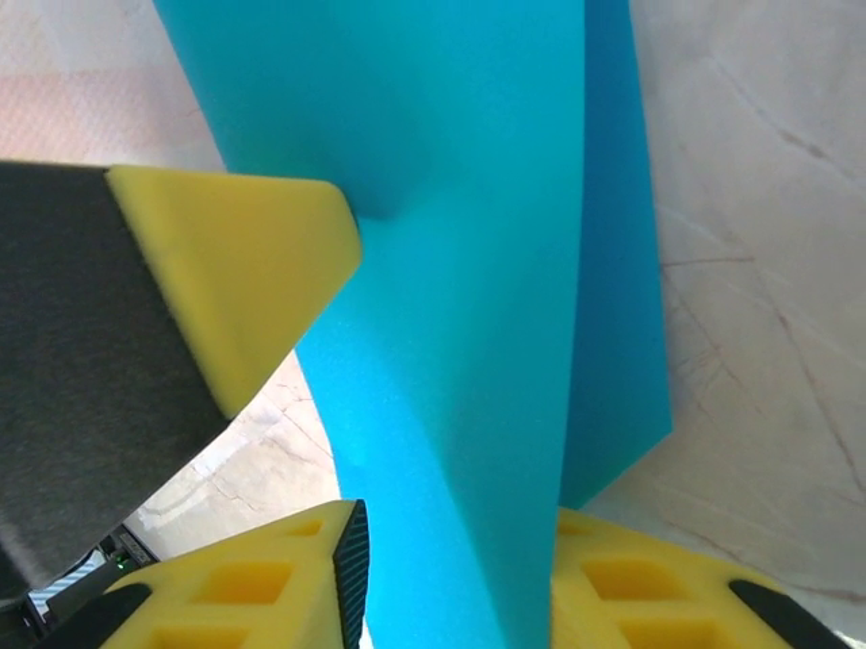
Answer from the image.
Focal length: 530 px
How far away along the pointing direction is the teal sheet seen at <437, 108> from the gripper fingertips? 19 millimeters or so.
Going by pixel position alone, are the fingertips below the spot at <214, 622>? No.
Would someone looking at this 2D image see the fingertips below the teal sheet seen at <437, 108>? Yes.
